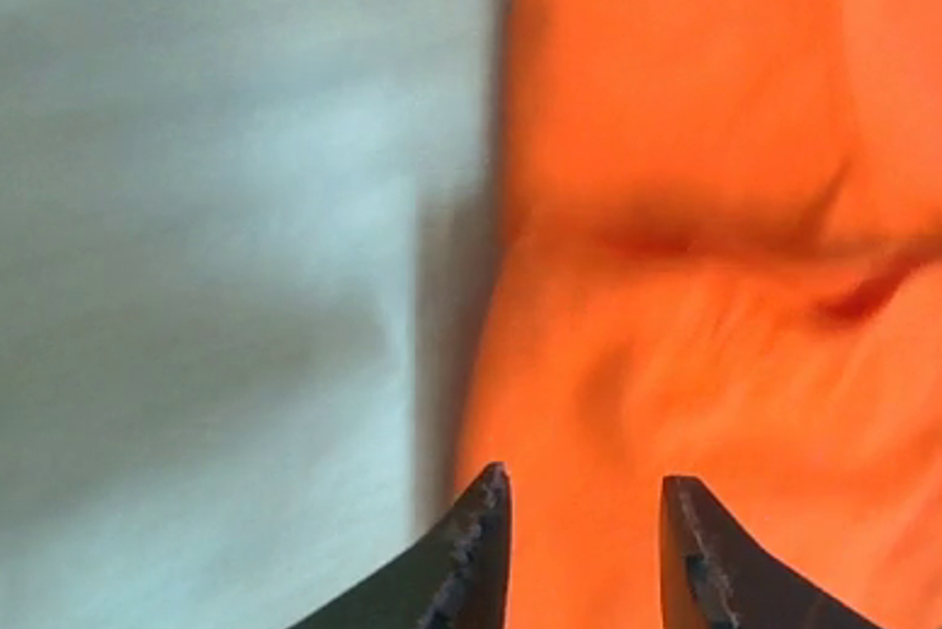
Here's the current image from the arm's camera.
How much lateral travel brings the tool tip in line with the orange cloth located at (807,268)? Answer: right 4.6 centimeters
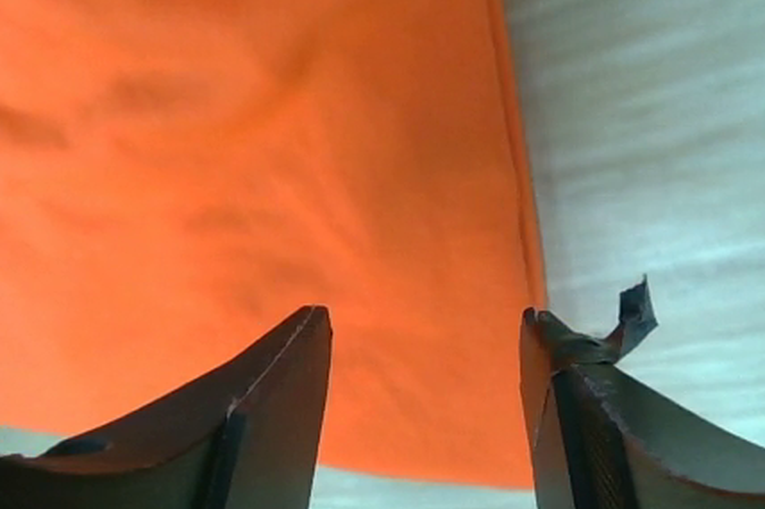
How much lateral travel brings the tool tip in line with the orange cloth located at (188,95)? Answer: left 5.8 centimeters
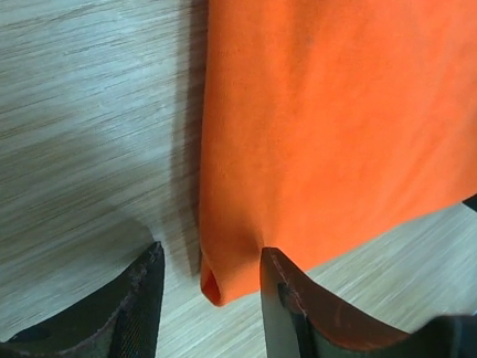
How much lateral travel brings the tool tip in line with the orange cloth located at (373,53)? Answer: right 5.9 centimeters
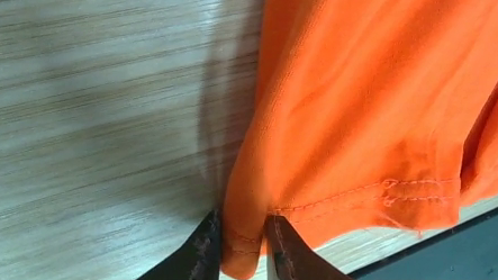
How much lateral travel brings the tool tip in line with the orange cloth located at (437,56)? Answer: right 6.6 centimeters
